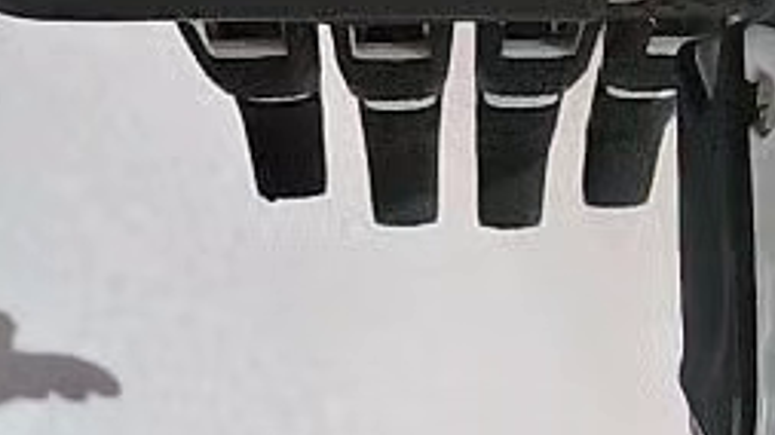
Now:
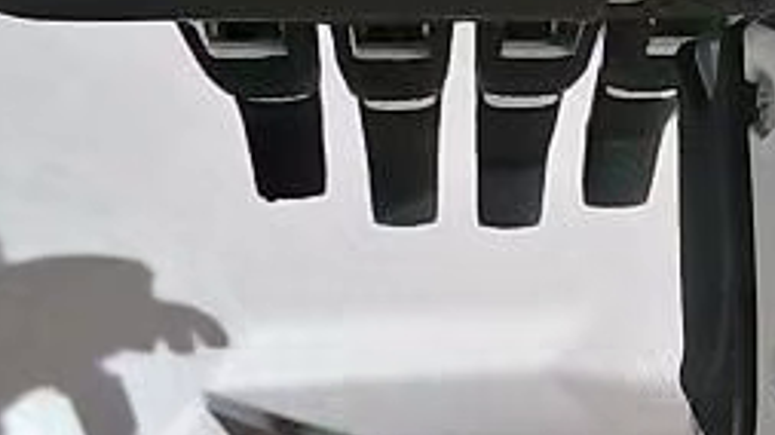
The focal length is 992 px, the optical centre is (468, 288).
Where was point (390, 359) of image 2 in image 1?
out of view
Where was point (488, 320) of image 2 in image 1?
out of view
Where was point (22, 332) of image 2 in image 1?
out of view
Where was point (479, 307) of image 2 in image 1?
out of view
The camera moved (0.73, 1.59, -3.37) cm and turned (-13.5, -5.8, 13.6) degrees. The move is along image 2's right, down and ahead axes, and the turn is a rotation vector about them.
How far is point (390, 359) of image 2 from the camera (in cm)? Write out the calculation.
Match in image 1: out of view, so can't triangulate
Depth ≈ 70.1 cm
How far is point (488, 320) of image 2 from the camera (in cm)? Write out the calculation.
Match in image 1: out of view, so can't triangulate
Depth ≈ 73.8 cm
